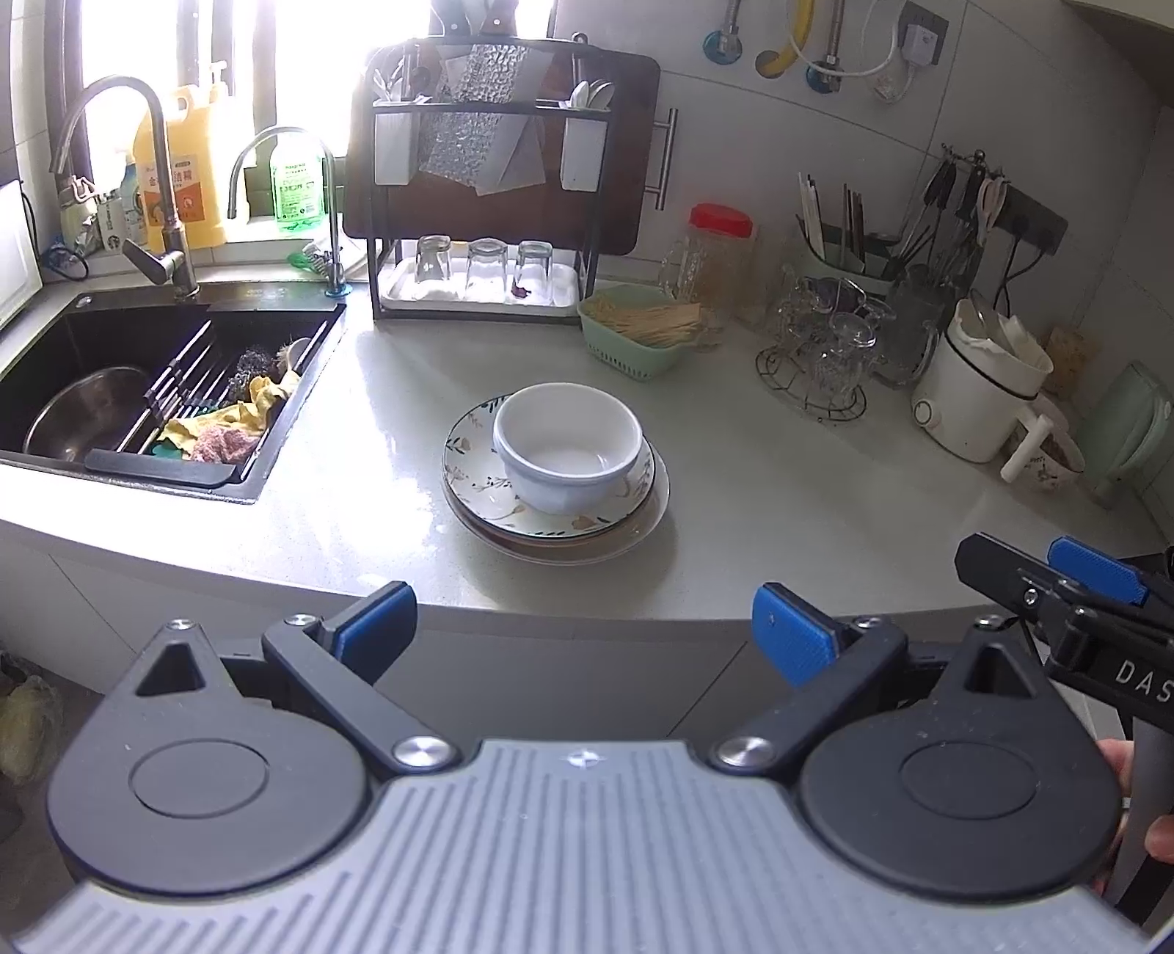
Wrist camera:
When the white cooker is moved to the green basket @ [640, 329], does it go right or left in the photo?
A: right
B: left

B: left

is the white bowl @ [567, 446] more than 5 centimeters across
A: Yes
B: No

A: Yes

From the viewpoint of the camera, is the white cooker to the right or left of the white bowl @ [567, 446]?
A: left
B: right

B: right

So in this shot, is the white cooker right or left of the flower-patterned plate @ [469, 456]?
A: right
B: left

A: right

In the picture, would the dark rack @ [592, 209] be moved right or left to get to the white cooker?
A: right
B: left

A: right

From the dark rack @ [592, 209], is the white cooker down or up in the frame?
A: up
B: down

B: down

